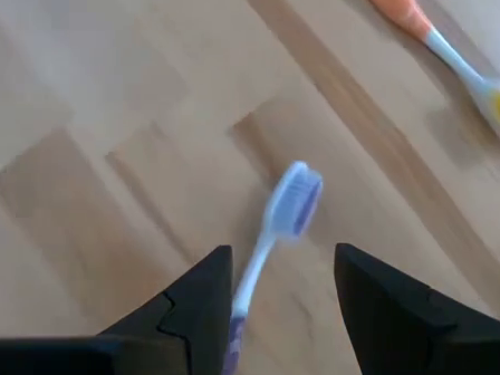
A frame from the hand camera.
Distance from the fingertips to the loose purple-and-white toothbrush at (287, 207): 0.040 meters.
